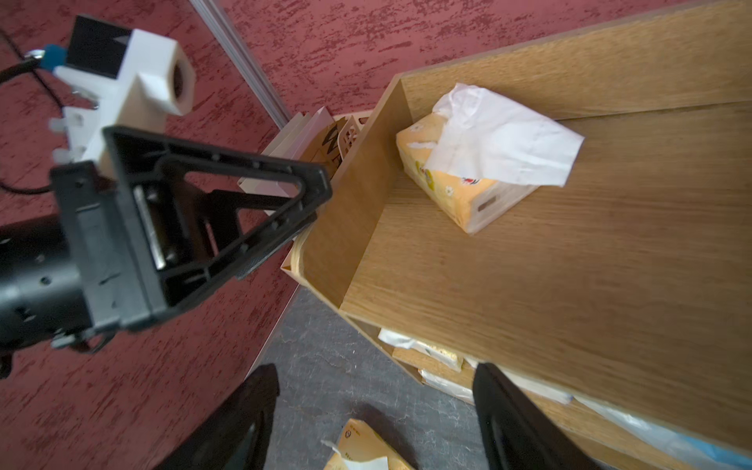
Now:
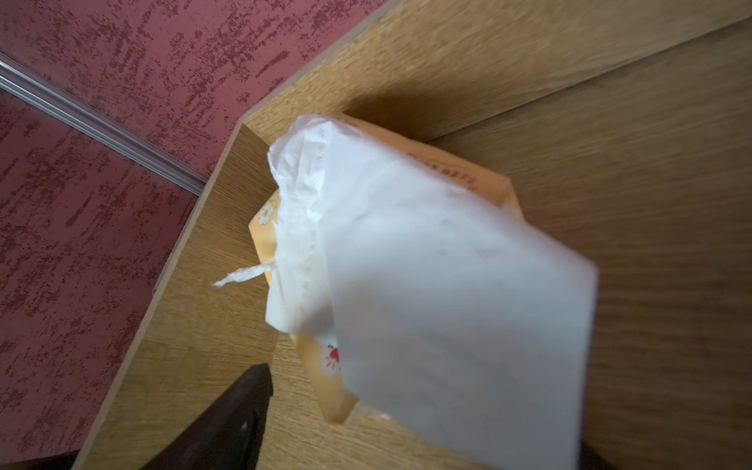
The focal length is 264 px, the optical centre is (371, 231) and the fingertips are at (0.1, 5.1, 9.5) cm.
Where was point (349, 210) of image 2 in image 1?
[495, 121]
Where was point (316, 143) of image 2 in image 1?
[474, 96]
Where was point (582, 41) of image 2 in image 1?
[603, 94]
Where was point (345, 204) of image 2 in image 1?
[493, 120]
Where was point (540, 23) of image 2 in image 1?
[587, 79]
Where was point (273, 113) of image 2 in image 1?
[424, 78]
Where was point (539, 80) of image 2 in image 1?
[577, 108]
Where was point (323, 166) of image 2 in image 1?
[477, 106]
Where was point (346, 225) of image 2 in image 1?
[492, 127]
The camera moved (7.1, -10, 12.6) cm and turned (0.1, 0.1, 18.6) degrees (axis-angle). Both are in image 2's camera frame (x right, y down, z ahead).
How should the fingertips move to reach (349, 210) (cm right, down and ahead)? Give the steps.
Same point in image 1: (495, 121)
Lens distortion: small, but non-square pixels can throw off triangulation
Depth ≈ 8.3 cm
Right of the camera = (x - centre x) * depth / focal length = (349 - 371) * 8.3 / 264 = -0.7 cm
Down from the camera = (y - centre y) * depth / focal length = (210 - 231) * 8.3 / 264 = -0.7 cm
Offset = (right, down, depth) - fingertips = (-0.7, -0.7, 8.3) - (0.1, 5.1, 9.5) = (-0.8, -5.8, -1.2) cm
If I closed now, would that point be between the fingertips? no
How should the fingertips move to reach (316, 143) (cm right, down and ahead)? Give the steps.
Same point in image 1: (474, 96)
Lens distortion: small
With the camera's turn undone = (474, 96) rotated by (-0.1, -0.1, -18.6) degrees = (425, 71)
Shift in x = 425 - 316 = 109 px
Pixels from centre = 425 - 371 = 54 px
Depth = (focal length * move right - pixels from centre * move ahead) / shift = (264 * 7.1 - 54 * 12.6) / 109 = (1874.4 - 680.4) / 109 = 1194 / 109 = 11.0 cm
Right of the camera ≈ -2.3 cm
Down from the camera ≈ -3.4 cm
Offset = (right, down, depth) - fingertips = (-2.3, -3.4, 11.0) - (0.1, 5.1, 9.5) = (-2.4, -8.5, 1.5) cm
If I closed now, would that point be between the fingertips? no
